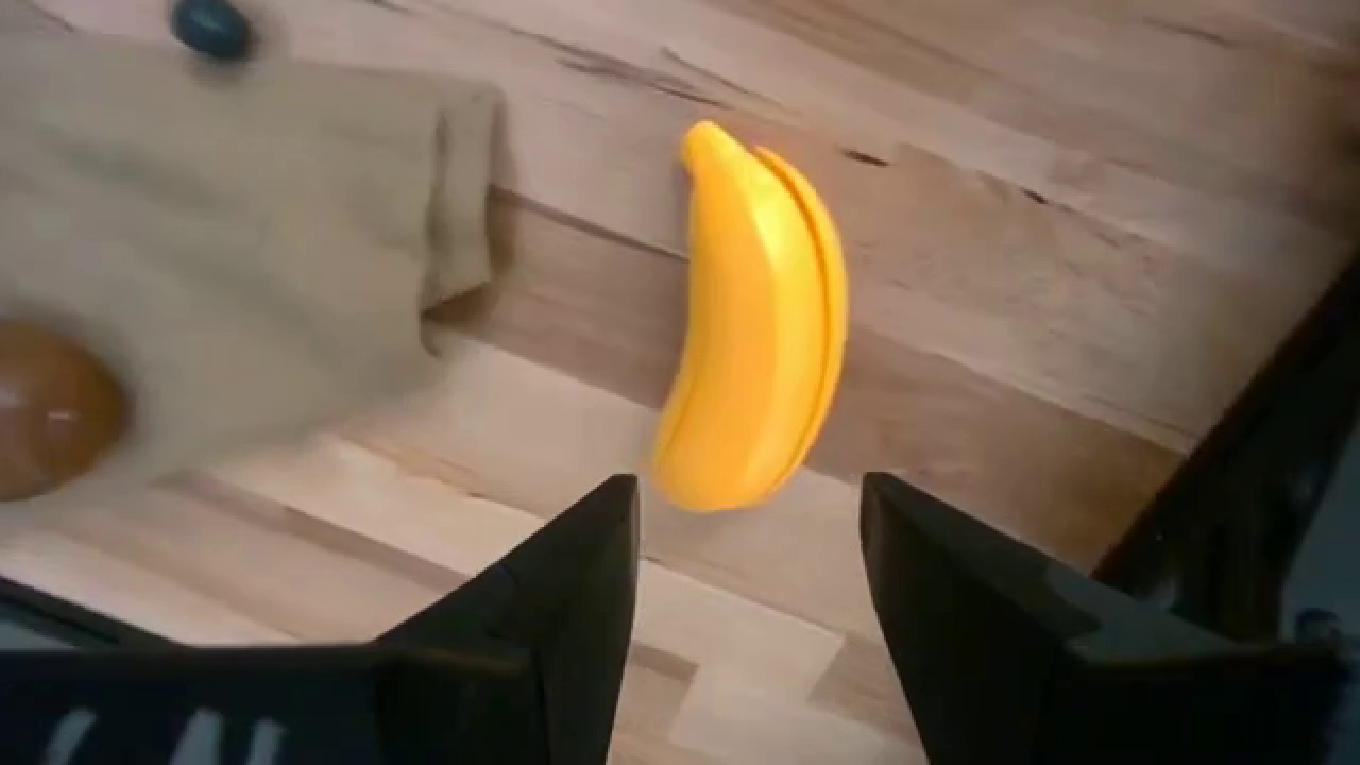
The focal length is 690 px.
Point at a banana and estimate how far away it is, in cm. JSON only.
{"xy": [749, 402], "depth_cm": 15.2}
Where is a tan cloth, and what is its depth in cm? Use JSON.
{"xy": [243, 222], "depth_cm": 17.2}
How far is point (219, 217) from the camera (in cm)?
17.3
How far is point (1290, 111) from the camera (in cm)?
14.1
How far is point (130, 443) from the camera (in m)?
0.226
